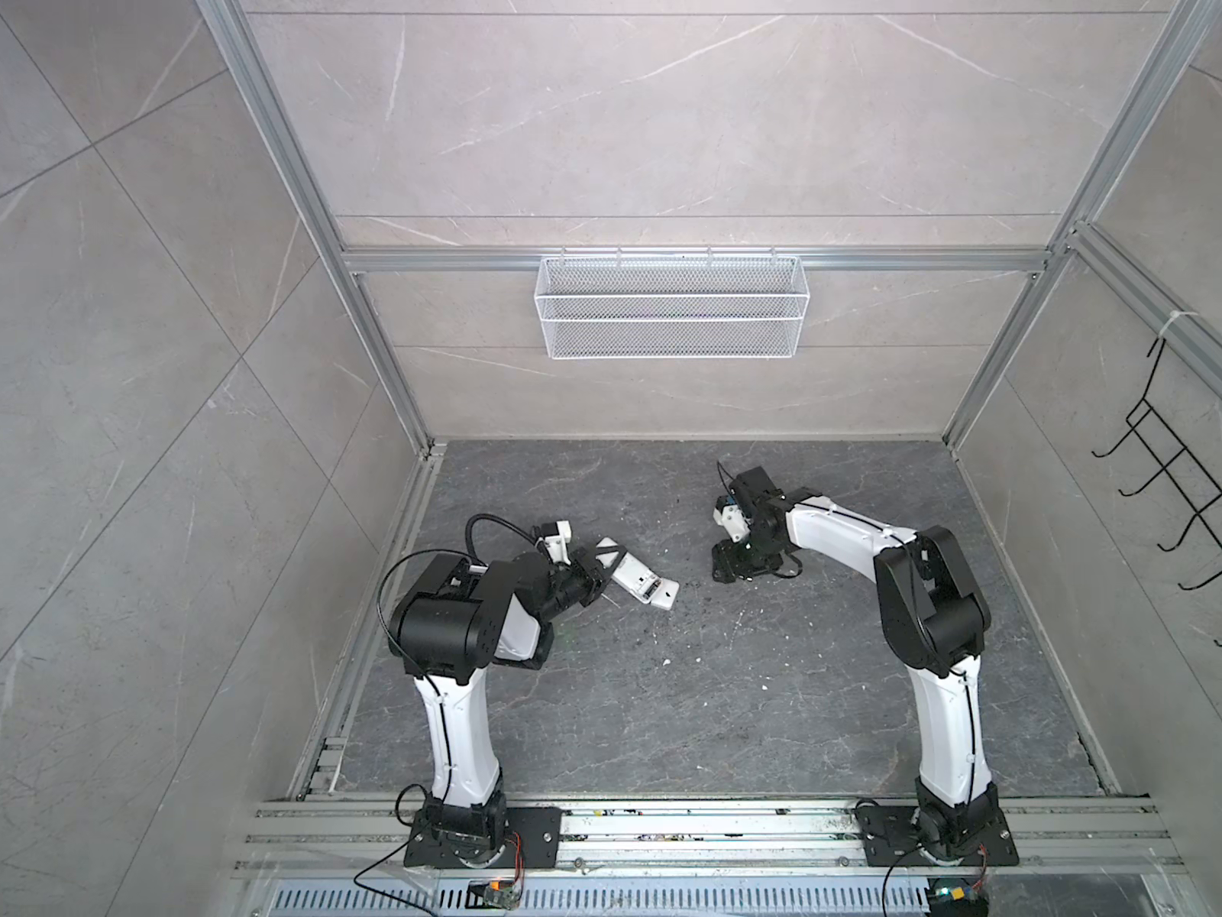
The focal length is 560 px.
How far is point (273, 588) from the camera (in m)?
0.802
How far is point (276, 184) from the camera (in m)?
0.813
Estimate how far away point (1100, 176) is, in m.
0.834
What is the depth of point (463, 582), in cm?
63.4
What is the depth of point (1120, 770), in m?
0.838
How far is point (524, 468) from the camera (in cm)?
118.1
